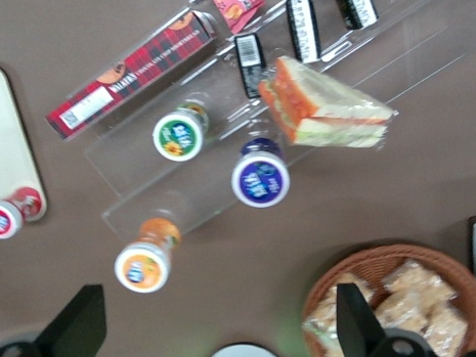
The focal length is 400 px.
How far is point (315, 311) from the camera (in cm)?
62.9
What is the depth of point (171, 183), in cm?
63.9
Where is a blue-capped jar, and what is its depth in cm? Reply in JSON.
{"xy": [259, 177], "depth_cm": 38.7}
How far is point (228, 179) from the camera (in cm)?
63.2
